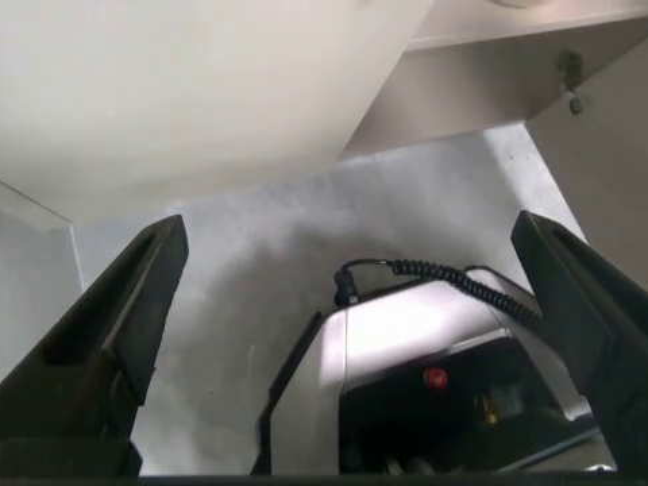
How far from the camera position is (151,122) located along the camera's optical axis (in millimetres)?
366

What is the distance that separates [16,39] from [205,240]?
1.727ft

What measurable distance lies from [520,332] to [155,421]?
58.0 centimetres

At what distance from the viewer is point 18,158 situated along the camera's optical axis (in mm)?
360

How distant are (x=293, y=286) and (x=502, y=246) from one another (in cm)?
42.4

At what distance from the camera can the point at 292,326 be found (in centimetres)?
76.7

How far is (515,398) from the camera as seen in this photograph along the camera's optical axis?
1.915ft

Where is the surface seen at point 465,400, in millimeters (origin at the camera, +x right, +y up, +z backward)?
(183, -206, -570)

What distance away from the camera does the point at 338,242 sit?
0.795 meters

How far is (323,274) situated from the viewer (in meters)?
0.784

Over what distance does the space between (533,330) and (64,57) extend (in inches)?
23.53

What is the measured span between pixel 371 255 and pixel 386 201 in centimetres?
10.6

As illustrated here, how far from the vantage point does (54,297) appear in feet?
1.984

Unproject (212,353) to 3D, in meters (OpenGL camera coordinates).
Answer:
(-0.189, -0.186, -0.733)

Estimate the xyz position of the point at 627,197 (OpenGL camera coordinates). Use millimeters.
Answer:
(485, 72, -704)

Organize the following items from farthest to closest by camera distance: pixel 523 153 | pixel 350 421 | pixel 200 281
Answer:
1. pixel 523 153
2. pixel 200 281
3. pixel 350 421

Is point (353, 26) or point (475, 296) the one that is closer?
point (353, 26)

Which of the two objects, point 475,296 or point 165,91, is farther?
point 475,296

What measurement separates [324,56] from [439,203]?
0.549m

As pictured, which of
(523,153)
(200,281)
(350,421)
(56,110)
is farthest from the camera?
(523,153)

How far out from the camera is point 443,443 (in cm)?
56.1

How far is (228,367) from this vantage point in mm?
739

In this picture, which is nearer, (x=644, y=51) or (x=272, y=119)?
(x=272, y=119)
